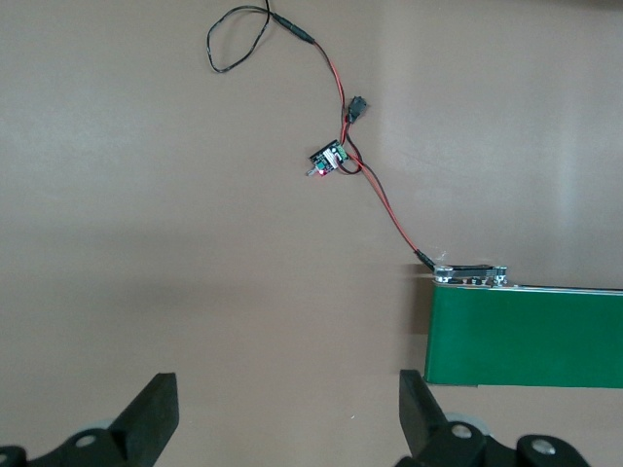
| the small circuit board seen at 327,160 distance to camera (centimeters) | 56.6 |
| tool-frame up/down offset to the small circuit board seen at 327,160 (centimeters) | up by 14.3 |
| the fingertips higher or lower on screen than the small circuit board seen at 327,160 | lower |
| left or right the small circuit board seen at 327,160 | right |
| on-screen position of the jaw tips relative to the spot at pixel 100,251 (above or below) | below |
